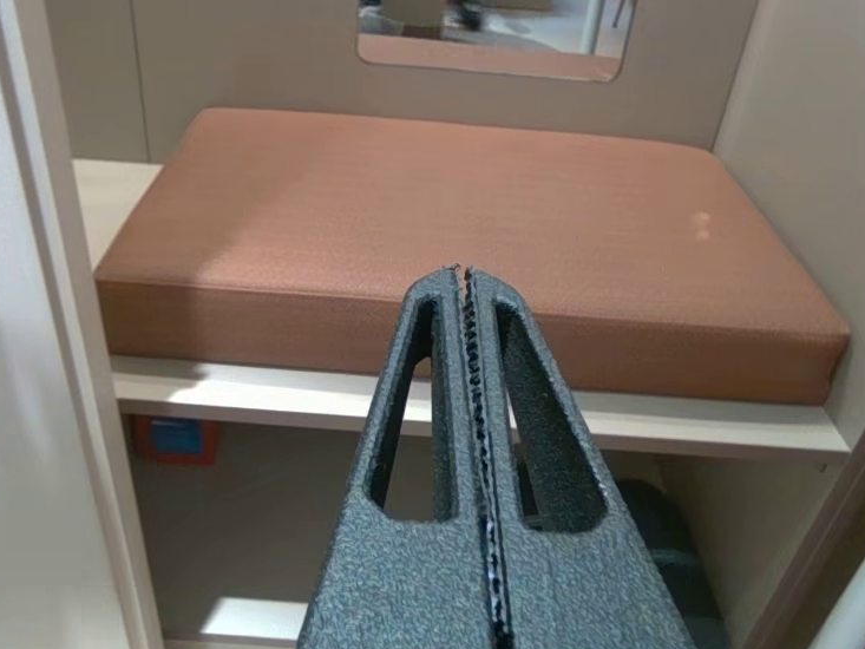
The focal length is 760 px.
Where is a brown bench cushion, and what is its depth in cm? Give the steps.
Location: (478, 225)
Edges: (122, 227), (810, 278)
Size in pixels = sqrt((810 - 122)**2 + (278 - 227)**2) = 690 px
Actual size ~ 66.7 cm
Depth = focal length * actual size / size in pixels = 760 * 66.7 / 690 = 73.5 cm
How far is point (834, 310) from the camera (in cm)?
69.9
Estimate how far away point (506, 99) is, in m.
0.998
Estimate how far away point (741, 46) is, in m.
0.952
